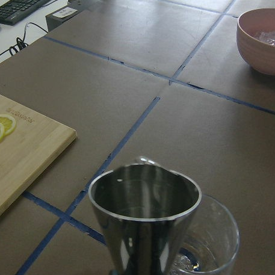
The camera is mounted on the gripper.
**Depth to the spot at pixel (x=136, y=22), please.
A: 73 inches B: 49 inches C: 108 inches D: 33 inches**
D

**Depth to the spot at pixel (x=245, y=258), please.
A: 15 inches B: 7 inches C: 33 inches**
A

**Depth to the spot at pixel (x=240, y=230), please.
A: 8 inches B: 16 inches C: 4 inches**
B

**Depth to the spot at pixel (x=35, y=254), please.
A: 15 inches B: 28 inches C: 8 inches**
A

